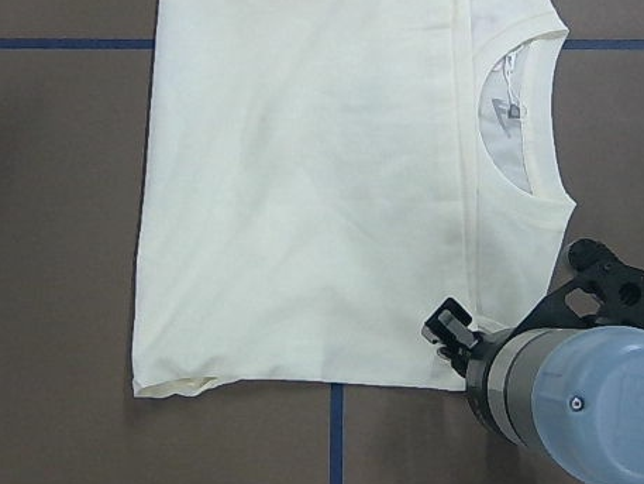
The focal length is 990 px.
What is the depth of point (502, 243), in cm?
82.6
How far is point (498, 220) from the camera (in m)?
0.834
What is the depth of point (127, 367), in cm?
79.0
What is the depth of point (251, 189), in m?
0.838
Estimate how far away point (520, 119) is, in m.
0.864
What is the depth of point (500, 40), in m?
0.895
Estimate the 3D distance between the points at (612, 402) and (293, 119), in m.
0.468
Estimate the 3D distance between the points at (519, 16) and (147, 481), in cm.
51.0
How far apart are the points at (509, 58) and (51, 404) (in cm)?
48.8
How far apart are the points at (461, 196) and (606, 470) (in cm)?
40.4
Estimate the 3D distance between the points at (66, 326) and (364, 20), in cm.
37.0
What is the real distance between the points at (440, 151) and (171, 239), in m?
0.241
